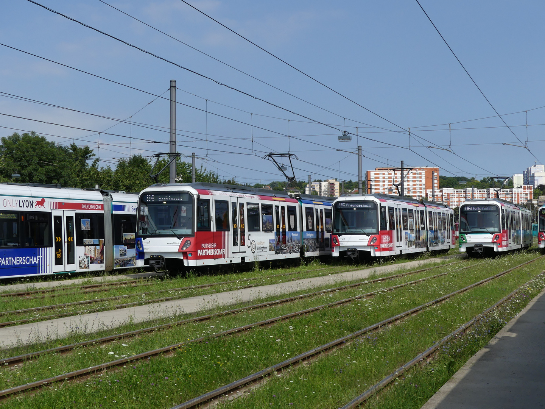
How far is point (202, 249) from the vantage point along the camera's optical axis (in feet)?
61.5

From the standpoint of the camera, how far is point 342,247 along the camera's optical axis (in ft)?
82.8

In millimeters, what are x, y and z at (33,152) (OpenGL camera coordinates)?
(-26116, 5654, -63219)

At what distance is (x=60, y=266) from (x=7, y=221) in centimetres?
250

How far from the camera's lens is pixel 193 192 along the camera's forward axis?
18578 mm

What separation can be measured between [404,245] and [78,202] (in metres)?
15.9

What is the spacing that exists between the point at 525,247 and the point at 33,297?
3649cm

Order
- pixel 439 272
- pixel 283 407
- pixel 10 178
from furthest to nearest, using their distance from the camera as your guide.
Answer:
pixel 10 178, pixel 439 272, pixel 283 407

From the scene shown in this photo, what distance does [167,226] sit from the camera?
1870cm

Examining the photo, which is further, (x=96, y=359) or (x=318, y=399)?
(x=96, y=359)

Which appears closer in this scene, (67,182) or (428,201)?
(428,201)

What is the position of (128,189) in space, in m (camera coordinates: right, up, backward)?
(-12.04, 1.25, -48.16)

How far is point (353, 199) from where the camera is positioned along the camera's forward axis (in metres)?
25.4

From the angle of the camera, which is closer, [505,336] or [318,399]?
[318,399]

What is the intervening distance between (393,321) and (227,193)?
10.5 metres

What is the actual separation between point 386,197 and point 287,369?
20.2 meters

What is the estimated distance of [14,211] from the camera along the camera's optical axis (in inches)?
692

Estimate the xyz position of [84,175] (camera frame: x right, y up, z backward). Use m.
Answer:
(-17.73, 2.70, -54.50)

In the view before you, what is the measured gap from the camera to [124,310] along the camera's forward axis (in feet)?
40.9

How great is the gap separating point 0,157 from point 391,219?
36.7m

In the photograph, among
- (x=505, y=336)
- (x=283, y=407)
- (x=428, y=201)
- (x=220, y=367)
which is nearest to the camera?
(x=283, y=407)

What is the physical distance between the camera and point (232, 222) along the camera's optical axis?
20469 millimetres

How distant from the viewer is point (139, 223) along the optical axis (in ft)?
63.0
